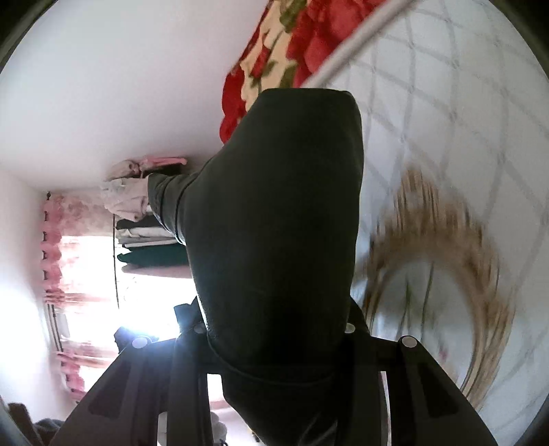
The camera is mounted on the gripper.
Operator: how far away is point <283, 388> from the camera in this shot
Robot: 72mm.
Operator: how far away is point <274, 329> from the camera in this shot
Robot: 77mm.
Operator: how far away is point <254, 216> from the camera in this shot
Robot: 84mm.
